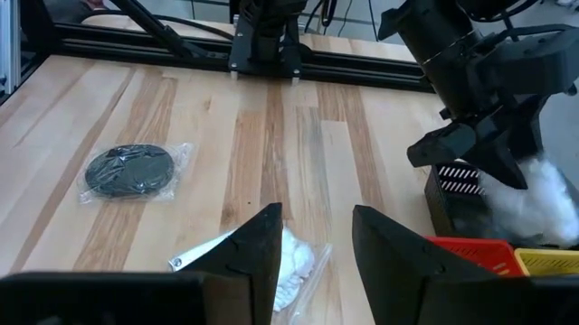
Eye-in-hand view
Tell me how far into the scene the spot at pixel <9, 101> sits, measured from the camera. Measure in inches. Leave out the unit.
16.0
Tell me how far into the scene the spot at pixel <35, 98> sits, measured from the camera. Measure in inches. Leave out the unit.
16.4
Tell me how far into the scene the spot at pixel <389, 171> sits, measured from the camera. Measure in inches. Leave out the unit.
16.4
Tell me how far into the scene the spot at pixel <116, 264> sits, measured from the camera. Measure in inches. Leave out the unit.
11.3
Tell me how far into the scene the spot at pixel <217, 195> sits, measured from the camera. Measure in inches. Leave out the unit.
14.0
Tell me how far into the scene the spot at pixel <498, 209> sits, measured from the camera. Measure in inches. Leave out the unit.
12.9
